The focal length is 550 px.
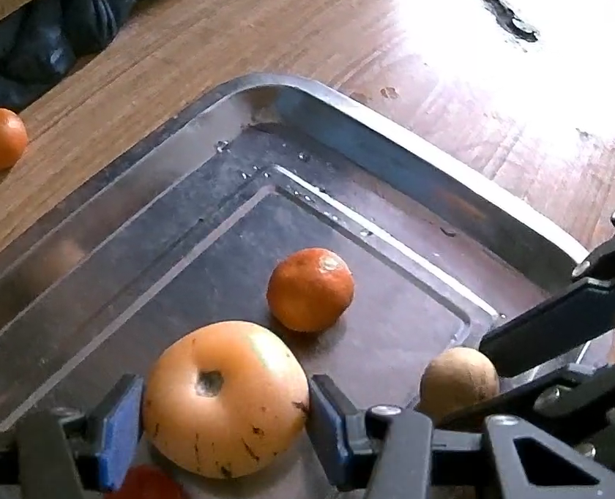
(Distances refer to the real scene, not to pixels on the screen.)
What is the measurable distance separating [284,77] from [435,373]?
15.6cm

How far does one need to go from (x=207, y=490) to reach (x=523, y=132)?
218 mm

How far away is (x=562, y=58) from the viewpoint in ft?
0.960

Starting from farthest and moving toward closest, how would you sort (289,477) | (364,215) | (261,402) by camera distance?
1. (364,215)
2. (289,477)
3. (261,402)

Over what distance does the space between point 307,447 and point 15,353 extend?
114mm

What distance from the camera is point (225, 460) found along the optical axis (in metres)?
0.136

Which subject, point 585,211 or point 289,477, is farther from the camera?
point 585,211

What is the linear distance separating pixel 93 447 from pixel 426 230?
16.0cm

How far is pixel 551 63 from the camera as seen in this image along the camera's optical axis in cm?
28.9

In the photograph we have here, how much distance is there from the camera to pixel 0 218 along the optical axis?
218 millimetres

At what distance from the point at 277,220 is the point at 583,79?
0.690 ft

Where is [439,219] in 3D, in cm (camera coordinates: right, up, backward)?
(5.6, 1.2, -22.4)

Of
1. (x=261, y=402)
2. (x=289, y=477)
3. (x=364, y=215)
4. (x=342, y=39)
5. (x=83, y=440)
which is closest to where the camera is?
(x=83, y=440)

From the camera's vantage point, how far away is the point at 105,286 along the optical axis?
7.85 inches

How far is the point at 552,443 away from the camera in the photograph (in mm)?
88

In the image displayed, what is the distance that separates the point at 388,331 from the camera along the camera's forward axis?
0.196 m

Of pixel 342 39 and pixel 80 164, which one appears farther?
pixel 342 39

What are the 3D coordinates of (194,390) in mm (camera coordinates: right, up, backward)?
(-30, -38, -140)

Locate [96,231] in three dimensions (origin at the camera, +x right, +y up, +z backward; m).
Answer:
(-0.085, 0.007, -0.208)

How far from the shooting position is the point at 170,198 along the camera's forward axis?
224 millimetres

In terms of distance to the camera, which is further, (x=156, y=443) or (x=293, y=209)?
(x=293, y=209)

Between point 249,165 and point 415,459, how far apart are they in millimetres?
174

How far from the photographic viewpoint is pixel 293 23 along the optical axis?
0.979 ft
